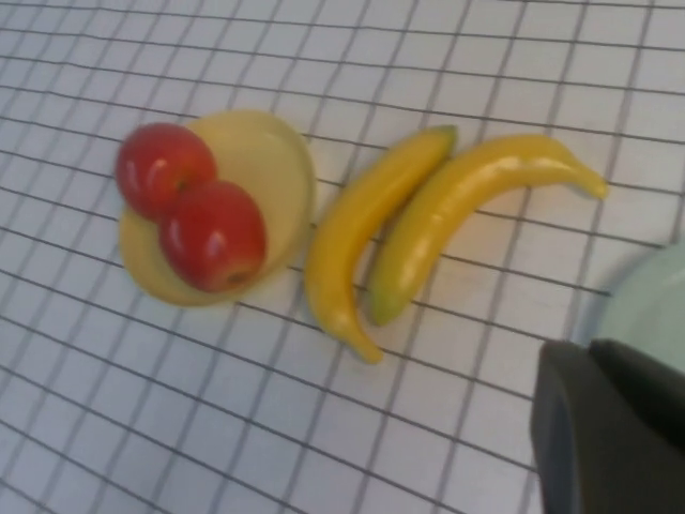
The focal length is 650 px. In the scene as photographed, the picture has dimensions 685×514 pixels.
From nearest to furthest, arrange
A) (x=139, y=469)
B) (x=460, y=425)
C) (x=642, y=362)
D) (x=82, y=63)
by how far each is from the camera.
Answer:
(x=642, y=362) < (x=460, y=425) < (x=139, y=469) < (x=82, y=63)

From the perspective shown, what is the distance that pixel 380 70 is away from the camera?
1.880 feet

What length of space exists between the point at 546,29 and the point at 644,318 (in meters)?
0.259

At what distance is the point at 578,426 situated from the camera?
0.076 meters

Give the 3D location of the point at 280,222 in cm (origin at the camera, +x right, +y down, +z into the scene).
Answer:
(-4.9, -4.0, 53.2)

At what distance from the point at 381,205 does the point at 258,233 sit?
0.328ft

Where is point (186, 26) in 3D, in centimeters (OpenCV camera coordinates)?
(-16.4, -26.2, 69.9)

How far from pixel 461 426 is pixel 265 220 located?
0.233m

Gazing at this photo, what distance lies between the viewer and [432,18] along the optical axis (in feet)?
1.889

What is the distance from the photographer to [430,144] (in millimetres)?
467

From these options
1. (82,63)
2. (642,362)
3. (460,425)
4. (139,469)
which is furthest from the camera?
(82,63)

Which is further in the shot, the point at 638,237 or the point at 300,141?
the point at 300,141

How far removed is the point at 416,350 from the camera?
1.472 feet

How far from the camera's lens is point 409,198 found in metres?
0.477

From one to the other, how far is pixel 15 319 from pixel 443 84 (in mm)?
437

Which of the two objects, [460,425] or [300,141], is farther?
[300,141]

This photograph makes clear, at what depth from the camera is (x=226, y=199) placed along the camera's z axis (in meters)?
0.486

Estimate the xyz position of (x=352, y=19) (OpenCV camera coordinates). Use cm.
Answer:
(1.1, -23.6, 61.3)

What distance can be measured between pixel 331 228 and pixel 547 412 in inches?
15.06

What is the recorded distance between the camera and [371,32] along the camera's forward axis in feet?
1.955

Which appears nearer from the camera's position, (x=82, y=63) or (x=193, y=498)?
(x=193, y=498)

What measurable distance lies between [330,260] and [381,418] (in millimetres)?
113

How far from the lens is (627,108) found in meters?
0.474
